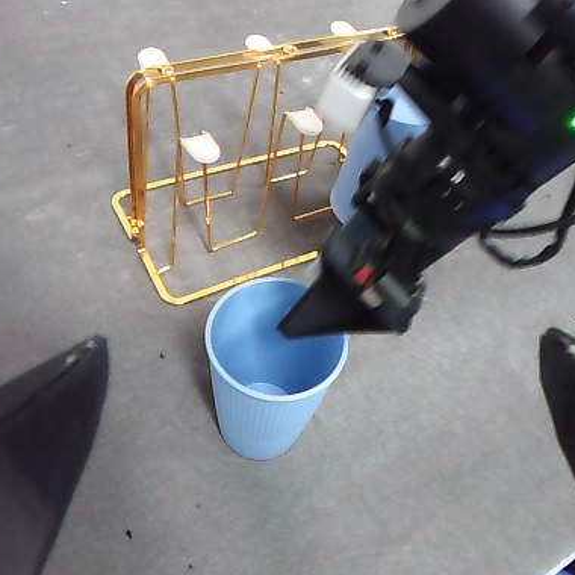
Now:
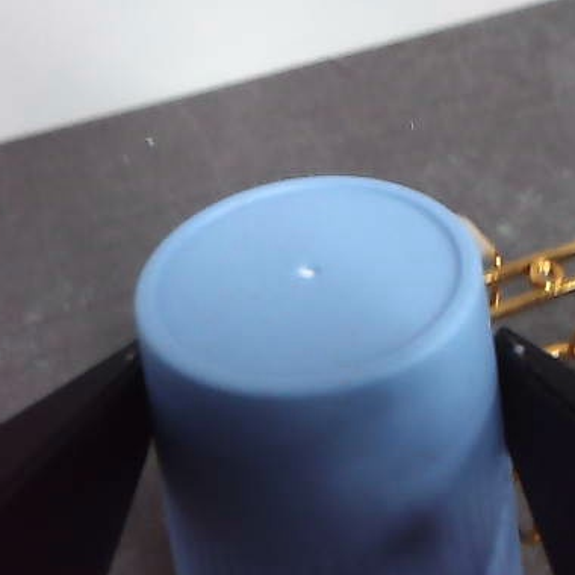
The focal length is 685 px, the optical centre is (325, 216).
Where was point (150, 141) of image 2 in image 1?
[63, 2]
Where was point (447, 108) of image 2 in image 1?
[280, 2]
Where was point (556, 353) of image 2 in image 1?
[323, 144]
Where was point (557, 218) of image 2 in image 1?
hidden
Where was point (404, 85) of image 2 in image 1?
out of view
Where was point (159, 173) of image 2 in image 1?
[73, 24]
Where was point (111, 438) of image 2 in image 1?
on the gripper
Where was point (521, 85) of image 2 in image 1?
out of view
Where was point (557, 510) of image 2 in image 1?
on the gripper
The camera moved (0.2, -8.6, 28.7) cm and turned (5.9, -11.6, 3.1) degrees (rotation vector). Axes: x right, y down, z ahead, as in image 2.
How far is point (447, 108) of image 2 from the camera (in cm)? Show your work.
Same point in image 1: (280, 2)
Lens distortion: small
Without the rotation = (280, 2) rotated by (-5.9, 11.6, -3.1) degrees = (409, 75)
Parallax in x = 409 - 447 = -38 px
Pixels from centre = 409 - 325 = 84 px
Depth = (focal length * move right - pixels from centre * move ahead) / parallax = (685 * 0.2 - 84 * 28.7) / (-38) = (137 - 2410.8) / (-38) = -2273.8 / (-38) = 59.8 cm
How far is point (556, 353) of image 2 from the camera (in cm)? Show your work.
Same point in image 1: (323, 144)
Lens distortion: small
Without the rotation = (323, 144) rotated by (-5.9, 11.6, -3.1) degrees = (461, 211)
Parallax in y = 211 - 353 = -142 px
Pixels from centre = 211 - 216 = -5 px
Depth = (focal length * move down - pixels from centre * move ahead) / parallax = (685 * (-8.6) - (-5) * 28.7) / (-142) = (-5891 - (-143.5)) / (-142) = -5747.5 / (-142) = 40.5 cm
